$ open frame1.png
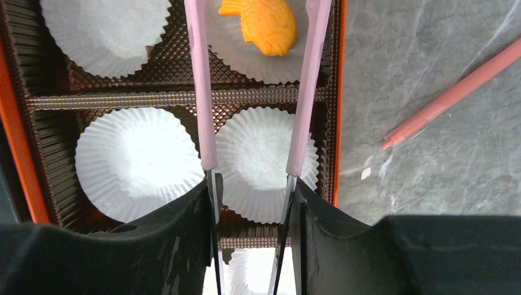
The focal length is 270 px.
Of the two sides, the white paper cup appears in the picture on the left.
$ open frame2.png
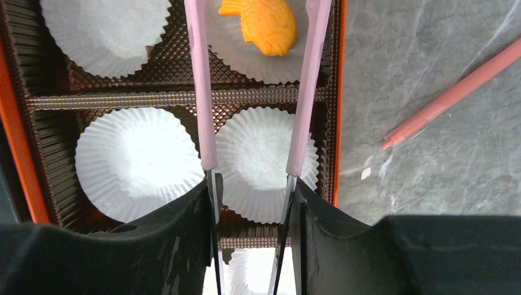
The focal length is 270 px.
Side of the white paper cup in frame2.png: left.
